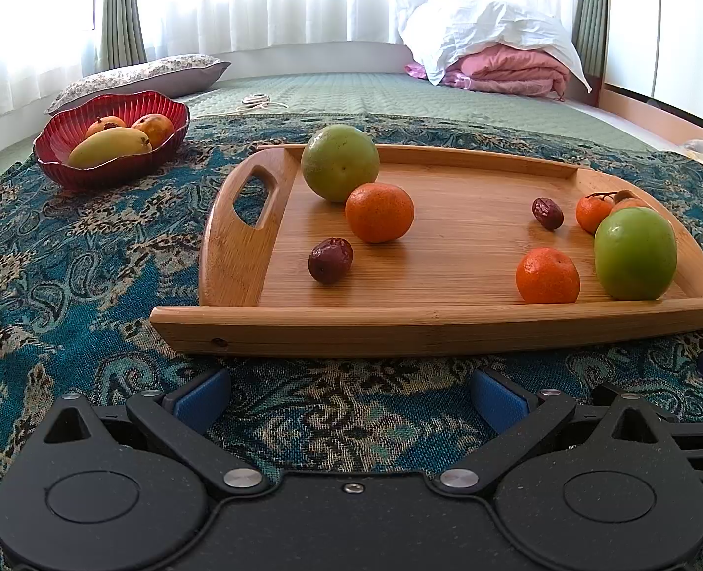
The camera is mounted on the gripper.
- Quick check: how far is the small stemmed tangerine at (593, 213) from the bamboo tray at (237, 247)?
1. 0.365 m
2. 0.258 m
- 2
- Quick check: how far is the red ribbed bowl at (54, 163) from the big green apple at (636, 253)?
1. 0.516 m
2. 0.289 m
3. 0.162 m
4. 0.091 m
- 1
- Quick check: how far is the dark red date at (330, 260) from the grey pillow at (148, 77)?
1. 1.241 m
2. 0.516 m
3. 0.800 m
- 1
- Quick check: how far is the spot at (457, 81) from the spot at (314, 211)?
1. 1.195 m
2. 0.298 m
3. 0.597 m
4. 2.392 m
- 1
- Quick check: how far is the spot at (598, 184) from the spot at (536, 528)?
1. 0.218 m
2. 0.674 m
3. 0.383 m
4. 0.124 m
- 3
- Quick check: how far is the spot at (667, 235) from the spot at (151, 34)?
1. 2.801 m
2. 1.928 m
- 2
